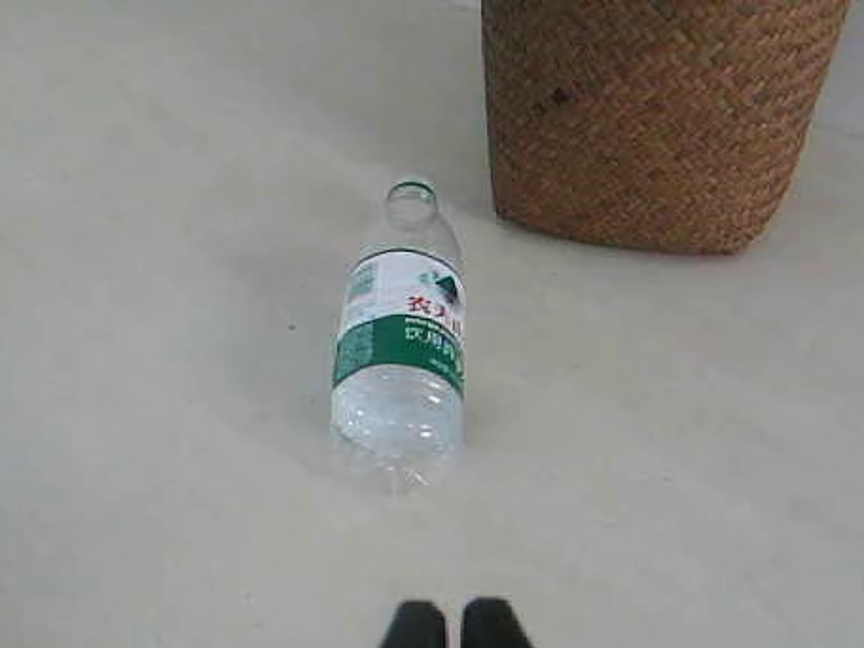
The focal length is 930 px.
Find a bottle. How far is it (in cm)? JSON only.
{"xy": [400, 336], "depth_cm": 41.6}
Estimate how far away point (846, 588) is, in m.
0.41
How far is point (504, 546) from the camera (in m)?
0.43
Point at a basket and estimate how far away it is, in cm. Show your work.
Location: (656, 116)
Edges: (487, 127), (808, 127)
Apparent span = 808 - 487 = 321 px
Physical span ≈ 17.8 cm
Depth = focal length × physical span / apparent span = 930 × 17.8 / 321 = 51.6 cm
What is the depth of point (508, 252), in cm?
58.1
